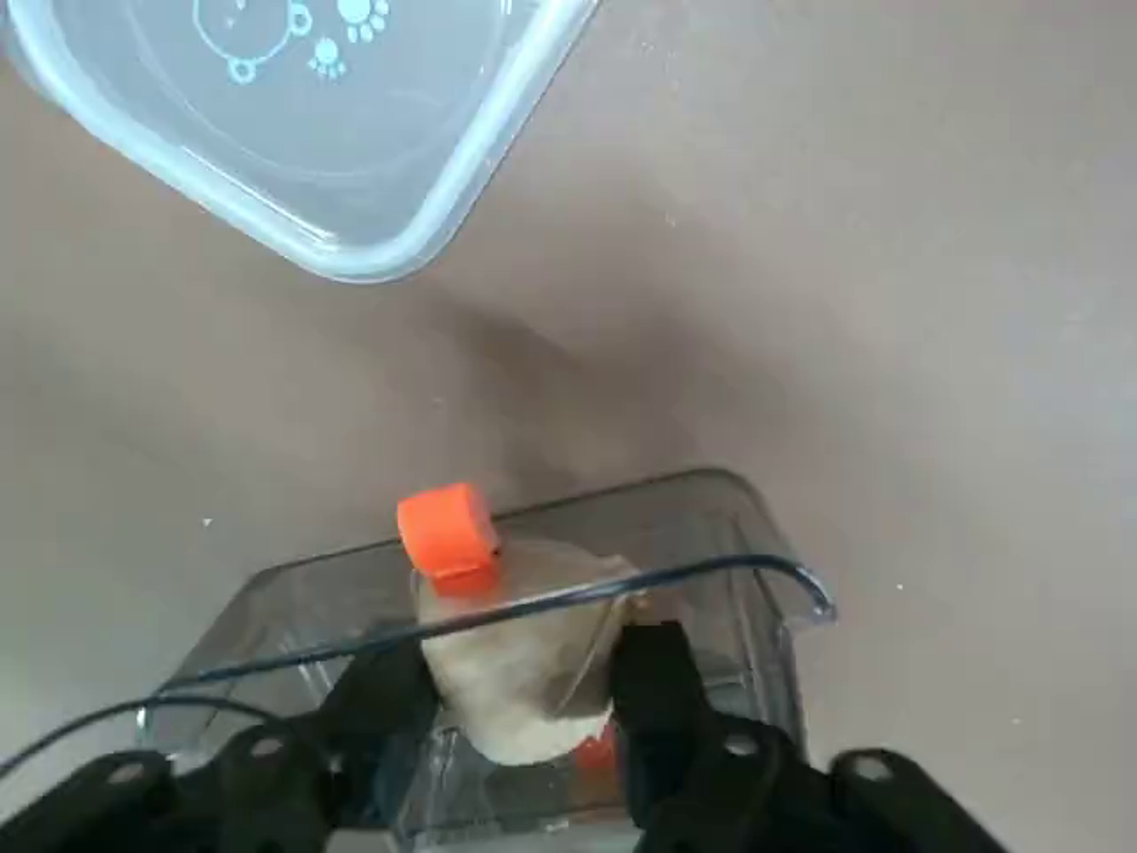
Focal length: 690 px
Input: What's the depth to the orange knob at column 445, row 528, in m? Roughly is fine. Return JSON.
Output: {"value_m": 0.13}
